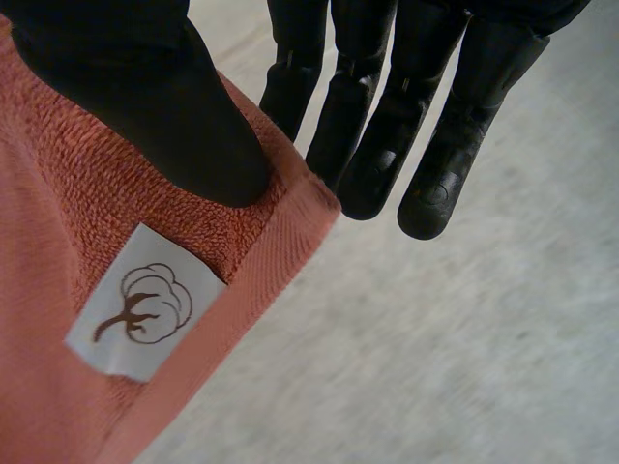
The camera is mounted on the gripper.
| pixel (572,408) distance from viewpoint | 62.7 centimeters |
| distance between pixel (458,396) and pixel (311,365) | 24.5 centimeters |
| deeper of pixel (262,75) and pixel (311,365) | pixel (262,75) |
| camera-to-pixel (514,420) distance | 60.8 centimeters |
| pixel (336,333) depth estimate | 59.3 centimeters |
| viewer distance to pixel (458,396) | 60.4 centimeters |
